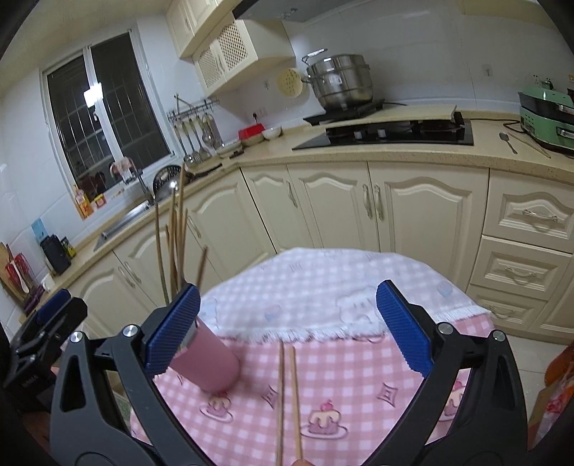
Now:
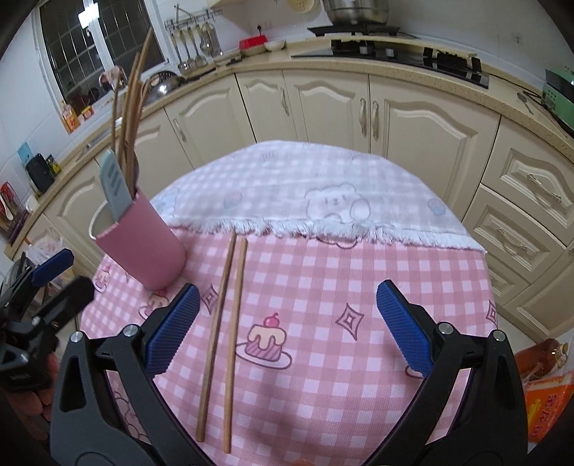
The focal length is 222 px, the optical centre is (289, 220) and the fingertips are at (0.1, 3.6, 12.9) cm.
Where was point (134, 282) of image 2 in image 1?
[190, 384]
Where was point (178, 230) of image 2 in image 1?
[226, 340]
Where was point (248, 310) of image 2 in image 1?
[306, 401]
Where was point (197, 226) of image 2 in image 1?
[245, 337]
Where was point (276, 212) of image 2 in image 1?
[314, 321]
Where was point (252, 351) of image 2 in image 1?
[314, 430]
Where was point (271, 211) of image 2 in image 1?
[309, 320]
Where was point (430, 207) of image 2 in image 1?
[439, 290]
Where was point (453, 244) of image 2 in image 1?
[461, 316]
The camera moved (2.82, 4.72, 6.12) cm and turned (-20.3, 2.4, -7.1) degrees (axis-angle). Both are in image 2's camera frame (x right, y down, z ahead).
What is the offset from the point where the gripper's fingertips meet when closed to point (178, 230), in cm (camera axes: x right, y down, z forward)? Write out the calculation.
Same point in image 1: (226, 340)
Lens distortion: large, but it has little effect on this depth
Corrected for the turn = (226, 340) rotated by (20.3, -2.4, 7.1) degrees = (215, 245)
Shift in x = 215 - 178 = 37 px
Pixels from centre = 215 - 289 = -74 px
Depth = (focal length * move right - pixels from centre * move ahead) / shift = (222 * 2.82 - (-74) * 6.12) / 37 = (626.04 - (-452.88)) / 37 = 1078.92 / 37 = 29.2 cm
Right of the camera ~ -15.9 cm
Down from the camera ~ 1.4 cm
From the fingertips = (right, down, depth) - fingertips = (-15.9, 1.4, 29.2) - (0.1, 3.6, 12.9) = (-16.0, -2.2, 16.3) cm
Would the fingertips close on that exact spot? no
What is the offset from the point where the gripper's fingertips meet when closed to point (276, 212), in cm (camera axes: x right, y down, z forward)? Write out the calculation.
Same point in image 1: (314, 321)
Lens distortion: too large to triangulate
Depth by eye ~ 27.6 cm
Right of the camera = (x - centre x) * depth / focal length = (276 - 289) * 27.6 / 222 = -1.6 cm
Down from the camera = (y - centre y) * depth / focal length = (212 - 220) * 27.6 / 222 = -1.0 cm
From the fingertips = (right, down, depth) - fingertips = (-1.6, -1.0, 27.6) - (0.1, 3.6, 12.9) = (-1.7, -4.6, 14.7) cm
Would the fingertips close on that exact spot? no
